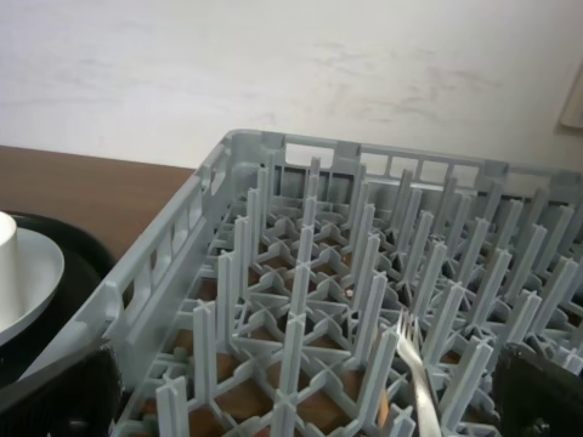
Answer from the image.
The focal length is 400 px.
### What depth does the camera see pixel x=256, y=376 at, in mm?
approximately 278 millimetres

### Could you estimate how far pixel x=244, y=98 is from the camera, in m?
approximately 0.579 metres

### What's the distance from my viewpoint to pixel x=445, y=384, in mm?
approximately 290 millimetres

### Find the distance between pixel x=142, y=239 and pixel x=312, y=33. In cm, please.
approximately 39.4 centimetres

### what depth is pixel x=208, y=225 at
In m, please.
approximately 0.383 metres

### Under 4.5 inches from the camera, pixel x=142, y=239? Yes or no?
no

